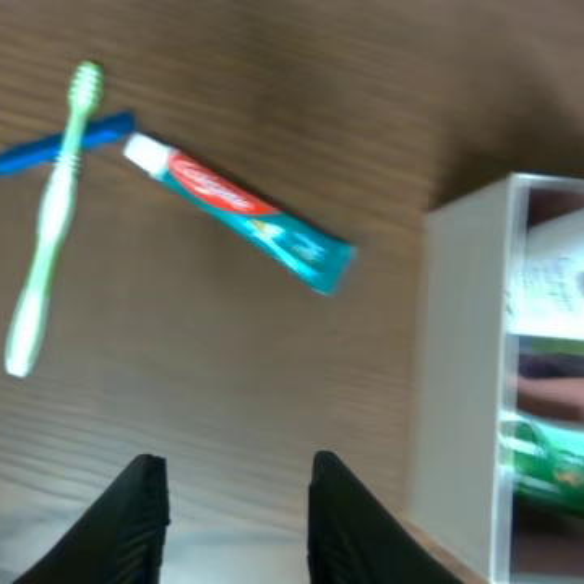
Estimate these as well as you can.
Operator: I'm teleoperating. How do I nudge the gripper in its own frame to get to the lime-green toothbrush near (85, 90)?
Robot: From the current fingertip position, the lime-green toothbrush is reached by moving 86 mm to the left, 42 mm up and 273 mm forward.
Operator: The distance from the gripper fingertips to the green soap carton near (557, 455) is what?
Robot: Right now, the green soap carton is 288 mm from the gripper tips.
